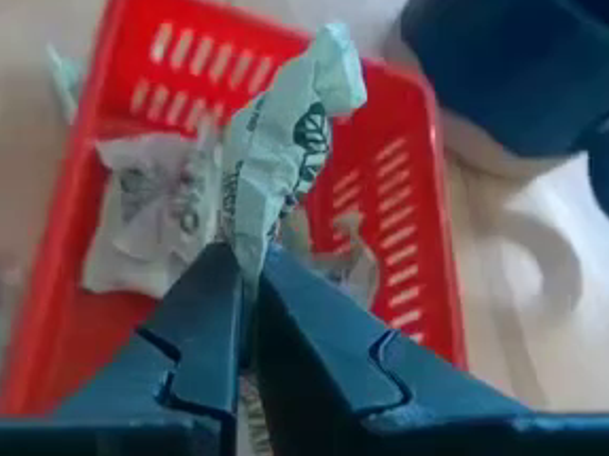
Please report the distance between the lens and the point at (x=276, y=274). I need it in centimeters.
Estimated at 9.6 cm.

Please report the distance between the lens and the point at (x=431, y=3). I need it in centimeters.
Estimated at 29.6 cm.

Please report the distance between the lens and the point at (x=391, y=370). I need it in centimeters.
Estimated at 7.1 cm.

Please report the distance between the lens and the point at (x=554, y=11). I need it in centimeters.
Estimated at 25.5 cm.

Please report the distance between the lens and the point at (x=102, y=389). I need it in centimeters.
Estimated at 6.3 cm.

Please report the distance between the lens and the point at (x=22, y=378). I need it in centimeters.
Estimated at 13.6 cm.

